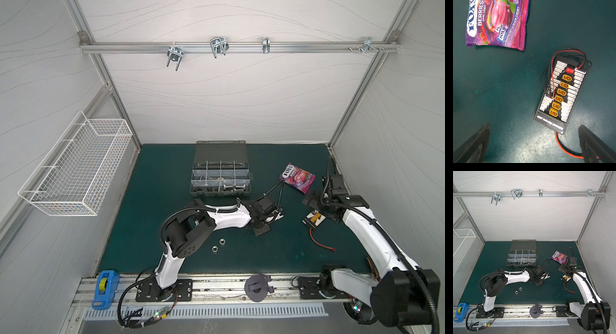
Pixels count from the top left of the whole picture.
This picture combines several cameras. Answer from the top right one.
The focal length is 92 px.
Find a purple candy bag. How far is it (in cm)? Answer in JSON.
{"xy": [497, 23], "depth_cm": 20.2}
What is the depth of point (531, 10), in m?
0.219
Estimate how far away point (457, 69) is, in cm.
25.5
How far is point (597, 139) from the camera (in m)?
0.074
